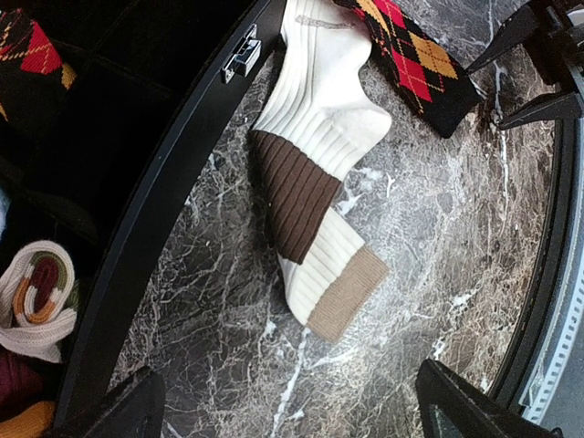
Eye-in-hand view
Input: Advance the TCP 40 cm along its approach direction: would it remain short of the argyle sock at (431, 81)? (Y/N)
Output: N.
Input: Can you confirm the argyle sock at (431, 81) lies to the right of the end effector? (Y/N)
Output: Y.
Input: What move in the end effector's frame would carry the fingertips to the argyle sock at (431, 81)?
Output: Right: 11.7 cm; up: 10.1 cm; forward: 18.6 cm.
